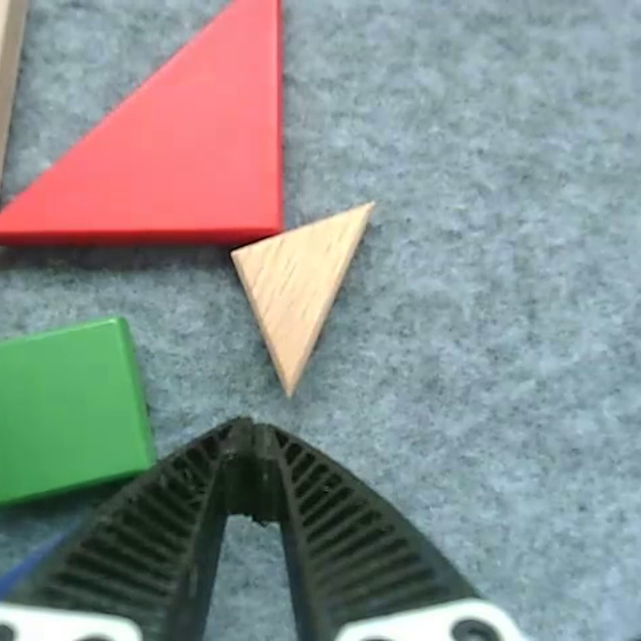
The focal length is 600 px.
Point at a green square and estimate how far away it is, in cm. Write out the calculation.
Position in the image: (58, 407)
Edge pixels: (40, 333), (73, 488)
Span in pixels = √((73 − 40)² + (488 − 333)²) = 158 px
Actual span ≈ 3.4 cm
Distance from the camera = focal length × actual span / span in pixels = 600 × 3.4 / 158 = 12.9 cm
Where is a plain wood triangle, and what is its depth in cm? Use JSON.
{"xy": [301, 274], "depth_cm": 13.1}
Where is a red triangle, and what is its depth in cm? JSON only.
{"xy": [175, 152], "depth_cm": 13.7}
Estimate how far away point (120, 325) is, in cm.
13.1
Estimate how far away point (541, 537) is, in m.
0.133
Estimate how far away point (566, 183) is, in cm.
14.6
